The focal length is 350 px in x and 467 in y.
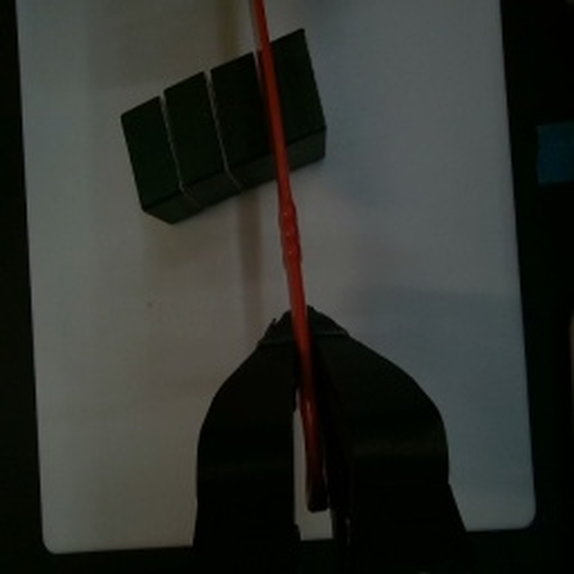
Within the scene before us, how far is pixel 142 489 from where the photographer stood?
0.638 feet

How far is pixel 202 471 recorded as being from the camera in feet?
0.23

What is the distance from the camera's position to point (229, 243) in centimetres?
19.3

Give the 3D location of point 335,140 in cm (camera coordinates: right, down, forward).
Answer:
(2.5, -6.0, 19.1)

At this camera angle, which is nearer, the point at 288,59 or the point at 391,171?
the point at 288,59

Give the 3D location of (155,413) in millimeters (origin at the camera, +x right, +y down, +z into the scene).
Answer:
(-74, 53, 195)

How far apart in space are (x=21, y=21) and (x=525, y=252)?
11.76 inches

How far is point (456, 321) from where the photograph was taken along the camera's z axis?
0.19m

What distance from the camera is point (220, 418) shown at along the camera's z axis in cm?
7.7

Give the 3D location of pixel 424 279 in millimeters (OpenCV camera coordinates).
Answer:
(73, -3, 189)

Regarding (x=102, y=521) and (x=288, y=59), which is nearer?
(x=288, y=59)

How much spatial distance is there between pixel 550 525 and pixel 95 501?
248 mm

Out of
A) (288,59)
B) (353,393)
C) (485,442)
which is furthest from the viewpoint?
(485,442)

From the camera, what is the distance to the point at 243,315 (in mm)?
193

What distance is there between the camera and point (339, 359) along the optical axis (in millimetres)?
97

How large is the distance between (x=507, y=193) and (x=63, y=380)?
10.15 inches

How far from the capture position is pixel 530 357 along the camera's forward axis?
185 mm

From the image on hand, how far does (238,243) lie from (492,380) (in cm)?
14.7

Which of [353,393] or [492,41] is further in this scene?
[492,41]

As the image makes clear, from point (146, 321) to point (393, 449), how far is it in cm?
16.0

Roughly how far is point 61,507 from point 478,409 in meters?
0.23

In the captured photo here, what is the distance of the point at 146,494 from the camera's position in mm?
194

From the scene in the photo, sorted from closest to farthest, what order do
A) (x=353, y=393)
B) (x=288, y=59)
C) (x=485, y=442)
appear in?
(x=353, y=393) → (x=288, y=59) → (x=485, y=442)
